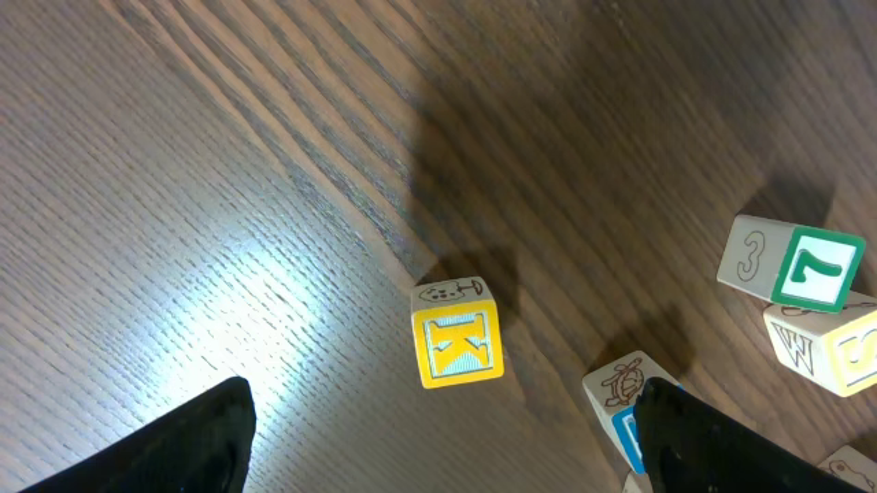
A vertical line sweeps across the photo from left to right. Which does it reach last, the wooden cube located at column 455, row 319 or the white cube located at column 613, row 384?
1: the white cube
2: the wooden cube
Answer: 1
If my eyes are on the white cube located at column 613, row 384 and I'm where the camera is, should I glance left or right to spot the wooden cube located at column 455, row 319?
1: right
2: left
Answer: 2
